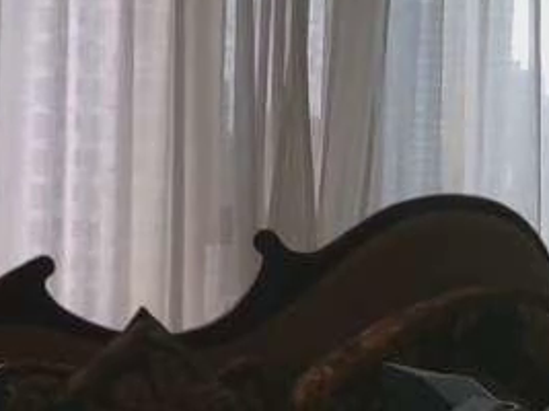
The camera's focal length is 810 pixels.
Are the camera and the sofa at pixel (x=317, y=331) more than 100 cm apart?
yep
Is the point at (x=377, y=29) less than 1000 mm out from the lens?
nope
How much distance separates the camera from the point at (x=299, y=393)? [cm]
179.1 cm
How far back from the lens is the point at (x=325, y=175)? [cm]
271.0 cm
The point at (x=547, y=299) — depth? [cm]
195.9 cm
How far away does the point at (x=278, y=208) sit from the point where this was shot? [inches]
104.0 in
